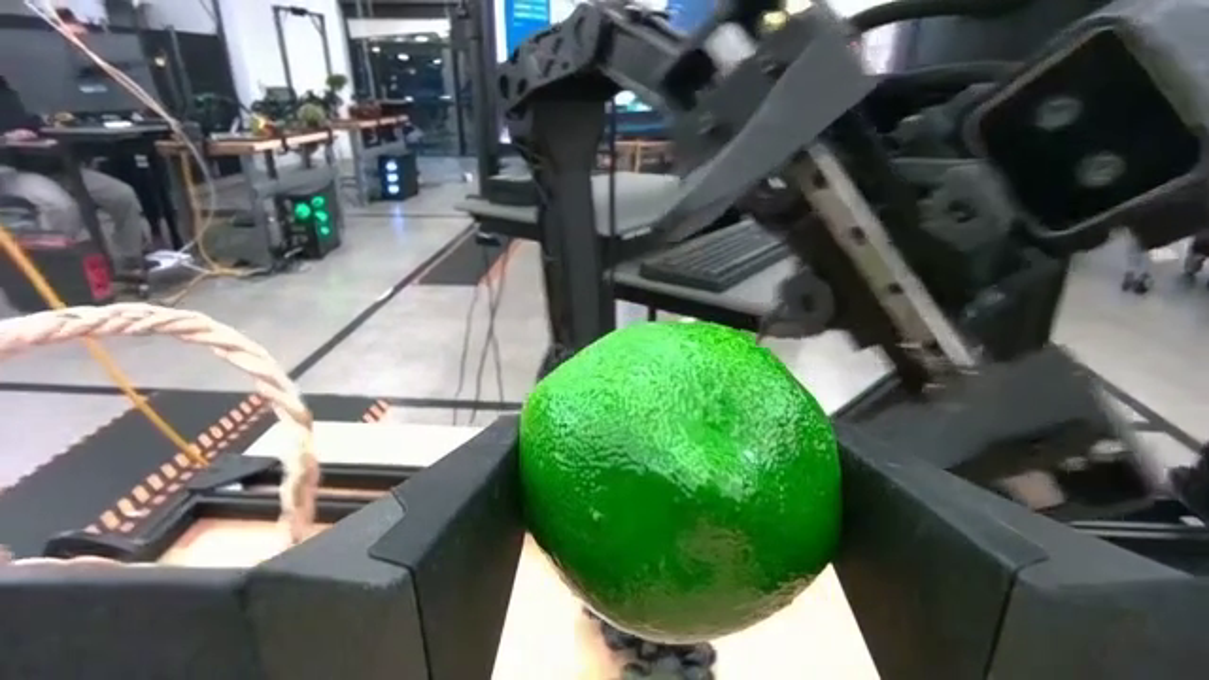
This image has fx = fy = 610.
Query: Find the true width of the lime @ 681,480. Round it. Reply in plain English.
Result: The lime @ 681,480 has a width of 4 centimeters.
